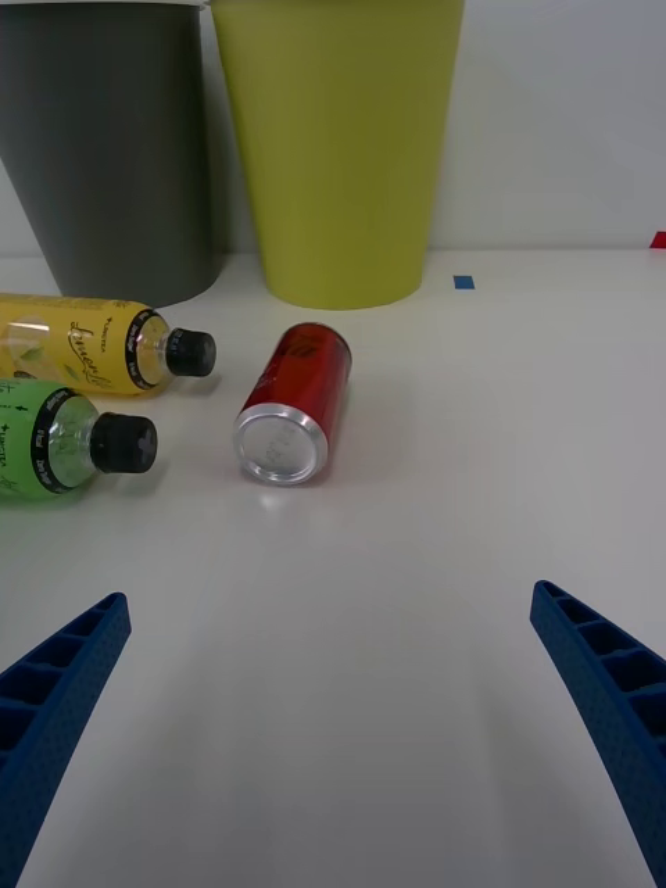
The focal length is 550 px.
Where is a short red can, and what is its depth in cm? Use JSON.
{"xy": [294, 403], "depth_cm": 27.6}
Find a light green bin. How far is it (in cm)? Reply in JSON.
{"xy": [339, 146], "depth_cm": 40.8}
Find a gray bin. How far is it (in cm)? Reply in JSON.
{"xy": [111, 146], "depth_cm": 42.4}
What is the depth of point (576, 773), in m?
0.18
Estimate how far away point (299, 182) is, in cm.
43.0
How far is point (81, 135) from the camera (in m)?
0.41
